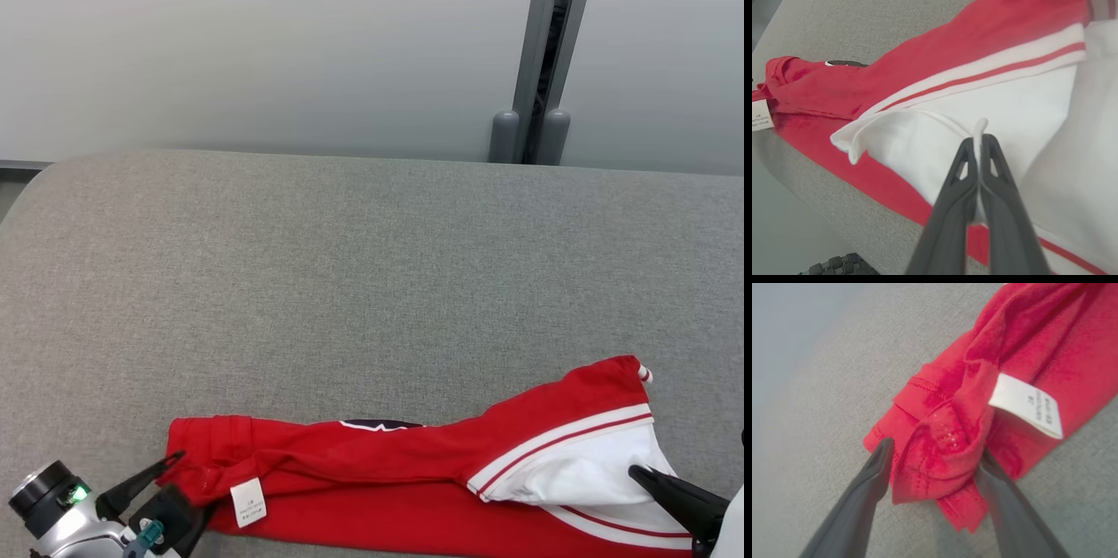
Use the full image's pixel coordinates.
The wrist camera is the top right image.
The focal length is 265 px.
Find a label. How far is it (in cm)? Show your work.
Pixel: (759, 115)
Endpoints: (754, 101), (762, 129)
Apparent size = sqrt((762 - 754)^2 + (129 - 101)^2) = 29 px
Actual size: about 3.1 cm
Distance from the camera = focal length * actual size / apparent size = 265 * 3.1 / 29 = 28.3 cm
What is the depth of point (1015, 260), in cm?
6.0
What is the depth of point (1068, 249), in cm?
12.0
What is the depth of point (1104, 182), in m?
0.120
